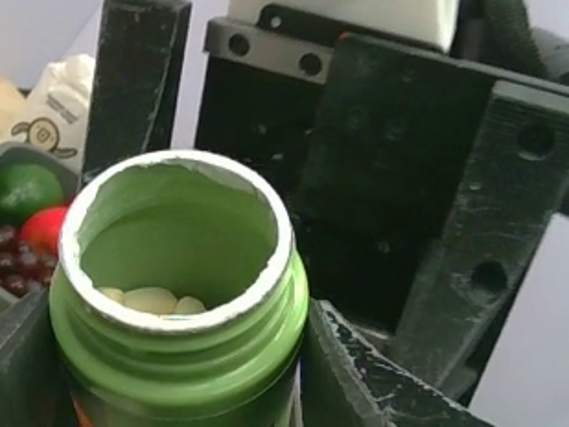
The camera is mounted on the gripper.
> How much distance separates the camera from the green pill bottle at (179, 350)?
11.4 centimeters.
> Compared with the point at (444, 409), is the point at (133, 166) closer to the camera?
No.
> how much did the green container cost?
i can't tell its price from the photo.
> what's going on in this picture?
a close-up from a gripper camera shows an open green container with some pale pieces inside, with dark gripper parts around it and some fruit off to the left.
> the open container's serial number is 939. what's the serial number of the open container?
it's 939.
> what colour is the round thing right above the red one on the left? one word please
green
